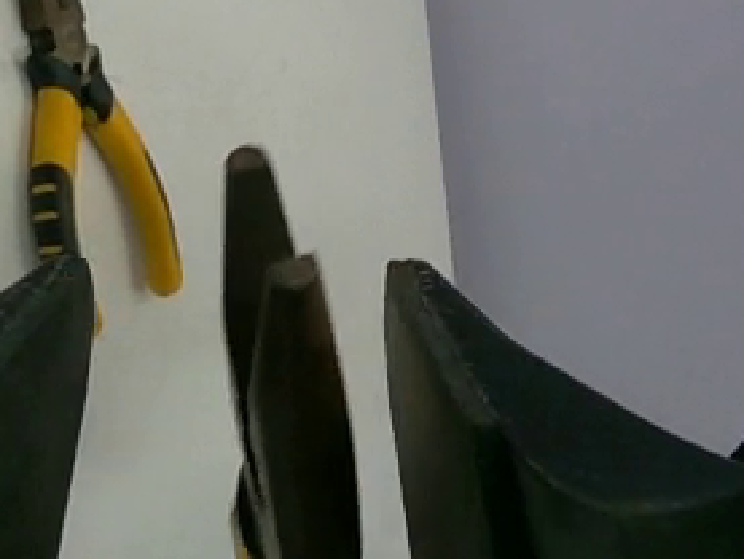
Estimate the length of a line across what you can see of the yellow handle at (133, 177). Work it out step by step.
Real size ≈ 7.5 cm
Opposite edges: (107, 108), (177, 292)
Apparent size = sqrt((177 - 107)^2 + (292 - 108)^2) = 197 px
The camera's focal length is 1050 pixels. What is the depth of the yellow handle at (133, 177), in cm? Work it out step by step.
Distance = focal length * real size / apparent size = 1050 * 7.5 / 197 = 40.0 cm
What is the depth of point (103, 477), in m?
0.36
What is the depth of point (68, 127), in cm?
34.8
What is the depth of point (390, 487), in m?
0.60
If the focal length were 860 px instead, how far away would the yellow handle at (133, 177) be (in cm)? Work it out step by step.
Distance = focal length * real size / apparent size = 860 * 7.5 / 197 = 32.7 cm
